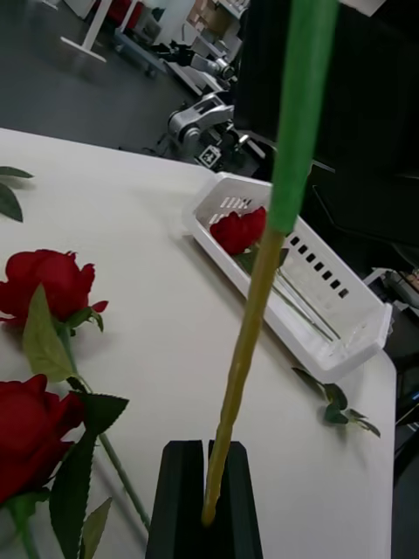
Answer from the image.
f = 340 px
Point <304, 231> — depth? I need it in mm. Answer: It's about 732 mm away.
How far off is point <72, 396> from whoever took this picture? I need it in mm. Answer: It's 208 mm away.
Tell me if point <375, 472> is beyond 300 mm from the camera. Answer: yes
